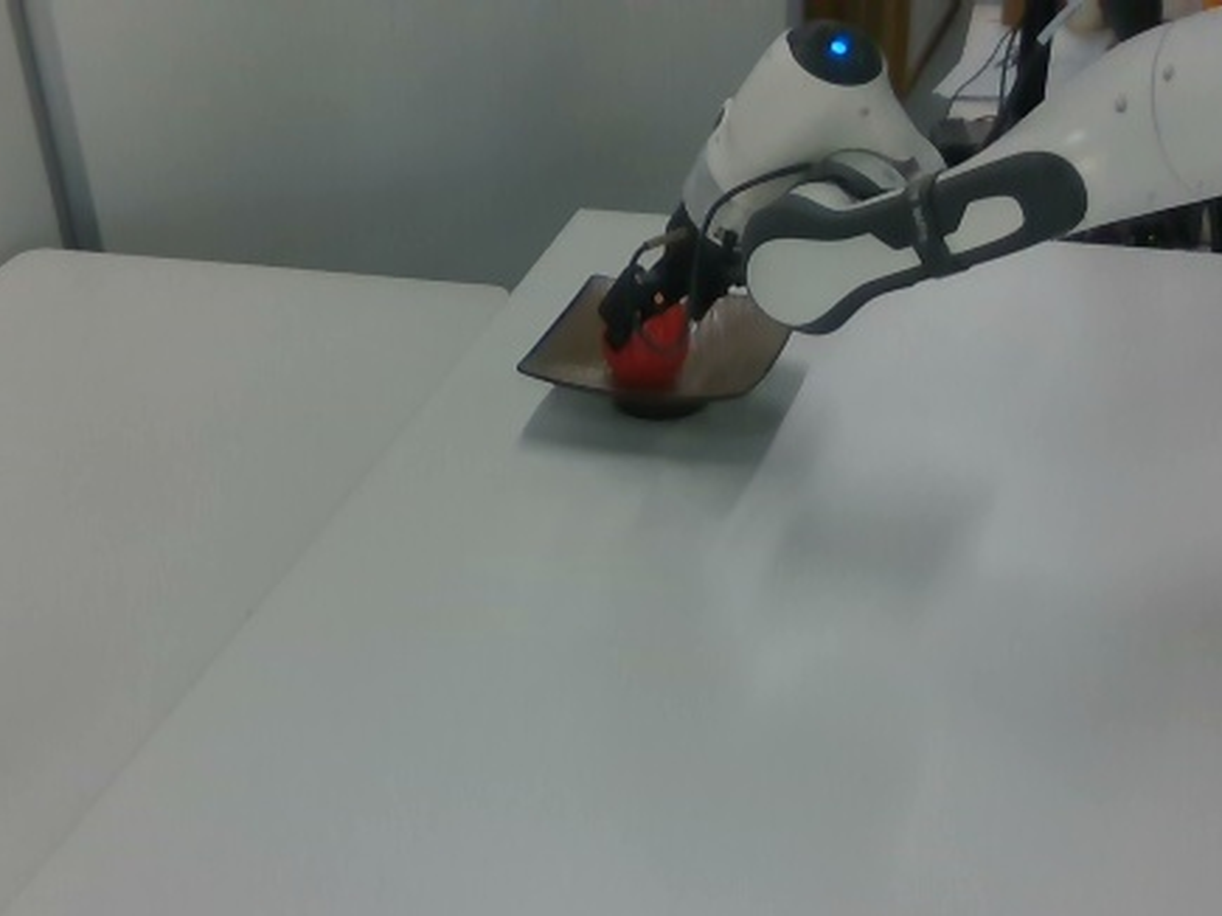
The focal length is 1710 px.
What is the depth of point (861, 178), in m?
1.22
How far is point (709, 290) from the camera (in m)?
1.51
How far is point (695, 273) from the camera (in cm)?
140.0
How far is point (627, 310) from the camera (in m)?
1.43
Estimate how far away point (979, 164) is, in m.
1.11
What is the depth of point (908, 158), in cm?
123.6
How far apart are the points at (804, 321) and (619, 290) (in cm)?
23.6
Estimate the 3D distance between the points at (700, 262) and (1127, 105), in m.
0.40
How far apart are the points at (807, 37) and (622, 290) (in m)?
0.27
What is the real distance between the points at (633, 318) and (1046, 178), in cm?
44.0
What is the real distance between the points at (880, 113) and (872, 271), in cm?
13.2
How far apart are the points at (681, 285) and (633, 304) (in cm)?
4.8
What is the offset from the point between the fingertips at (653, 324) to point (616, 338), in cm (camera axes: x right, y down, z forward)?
-3.5, 1.9, -3.6
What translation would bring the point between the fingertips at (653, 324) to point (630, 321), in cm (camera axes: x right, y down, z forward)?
-2.6, 1.1, -6.7
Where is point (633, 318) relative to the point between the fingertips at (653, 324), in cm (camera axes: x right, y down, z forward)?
-2.3, 0.9, -6.8
